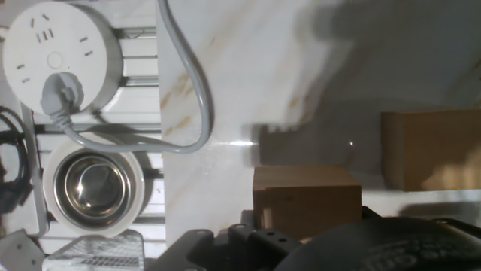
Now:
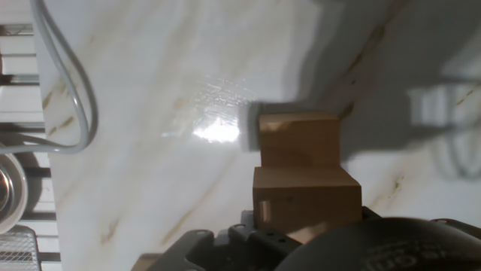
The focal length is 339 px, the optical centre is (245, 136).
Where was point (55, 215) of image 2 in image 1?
[164, 219]
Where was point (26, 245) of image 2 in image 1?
[135, 248]
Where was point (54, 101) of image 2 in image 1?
[172, 101]
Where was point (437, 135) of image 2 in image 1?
out of view
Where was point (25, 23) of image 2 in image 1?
[146, 26]
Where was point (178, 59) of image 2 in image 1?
[298, 56]
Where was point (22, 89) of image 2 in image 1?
[138, 90]
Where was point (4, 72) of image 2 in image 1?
[124, 74]
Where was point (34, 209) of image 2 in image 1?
[144, 212]
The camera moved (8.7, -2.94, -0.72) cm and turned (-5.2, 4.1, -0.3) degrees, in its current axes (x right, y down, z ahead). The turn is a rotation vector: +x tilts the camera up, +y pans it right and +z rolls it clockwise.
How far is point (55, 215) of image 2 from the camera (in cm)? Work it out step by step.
Match in image 1: (164, 219)
Lens distortion: small
Corrected for the turn = (164, 219) rotated by (5.2, -4.1, 0.3) degrees = (139, 188)
Shift in x = 139 - 55 = 84 px
Pixels from centre = 139 - 245 = -106 px
Depth = (focal length * move right - pixels from centre * move ahead) / shift = (339 * 8.7 - (-106) * (-0.72)) / 84 = (2949.3 - 76.32) / 84 = 2872.98 / 84 = 34.2 cm
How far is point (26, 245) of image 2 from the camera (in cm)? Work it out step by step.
Match in image 1: (135, 248)
Lens distortion: small
Corrected for the turn = (135, 248) rotated by (5.2, -4.1, 0.3) degrees = (110, 217)
Shift in x = 110 - 26 = 84 px
Pixels from centre = 110 - 245 = -135 px
Depth = (focal length * move right - pixels from centre * move ahead) / shift = (339 * 8.7 - (-135) * (-0.72)) / 84 = (2949.3 - 97.2) / 84 = 2852.1 / 84 = 34.0 cm
